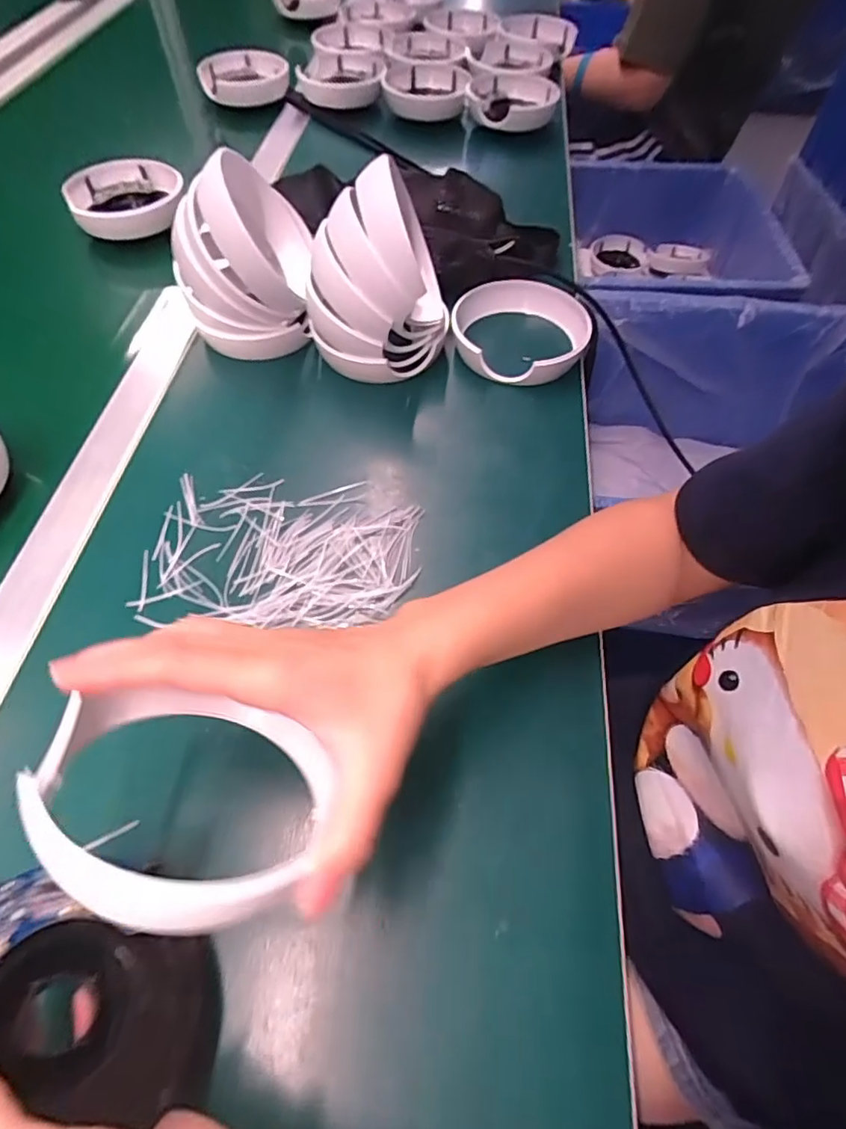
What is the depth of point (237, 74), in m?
0.737
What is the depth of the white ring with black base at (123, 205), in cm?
57.0
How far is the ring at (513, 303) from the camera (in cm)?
48.5
